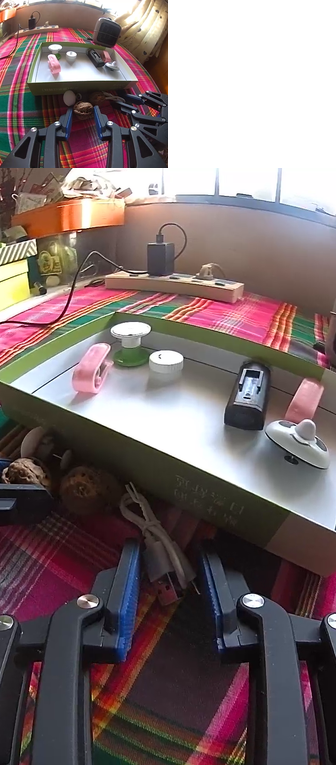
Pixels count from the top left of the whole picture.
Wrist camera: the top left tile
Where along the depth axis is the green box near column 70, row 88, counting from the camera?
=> approximately 12.7 centimeters
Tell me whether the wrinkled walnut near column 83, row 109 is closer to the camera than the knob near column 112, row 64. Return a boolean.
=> true
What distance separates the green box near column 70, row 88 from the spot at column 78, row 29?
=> approximately 51.6 centimeters
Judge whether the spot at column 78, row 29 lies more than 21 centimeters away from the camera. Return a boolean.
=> true
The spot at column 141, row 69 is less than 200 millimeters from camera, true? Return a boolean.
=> false
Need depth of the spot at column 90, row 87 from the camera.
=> approximately 13.9 centimeters
